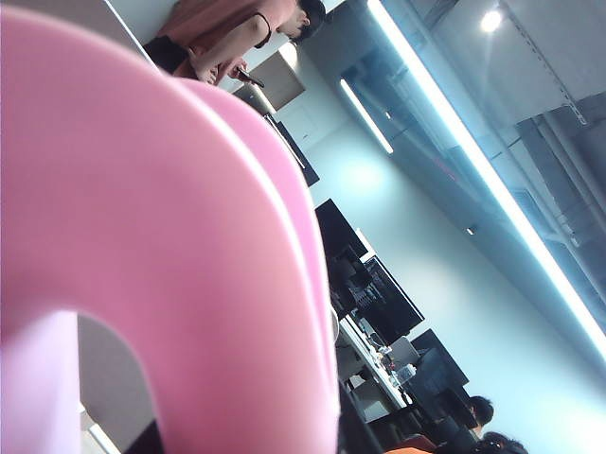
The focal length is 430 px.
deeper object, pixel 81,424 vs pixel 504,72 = pixel 504,72
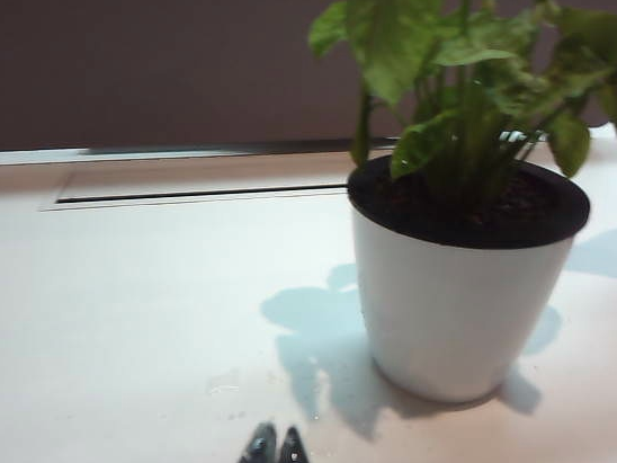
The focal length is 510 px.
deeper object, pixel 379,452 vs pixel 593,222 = pixel 593,222
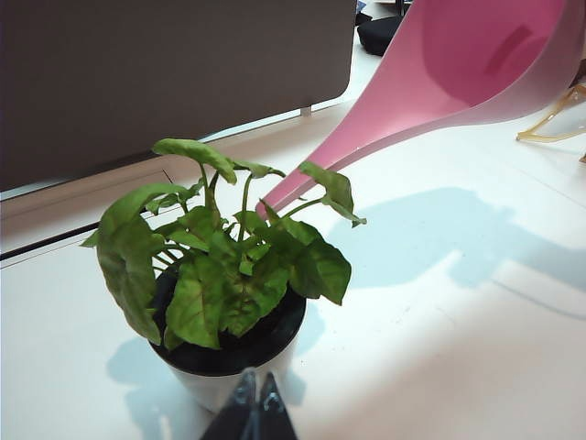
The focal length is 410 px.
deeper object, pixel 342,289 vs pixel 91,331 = pixel 91,331
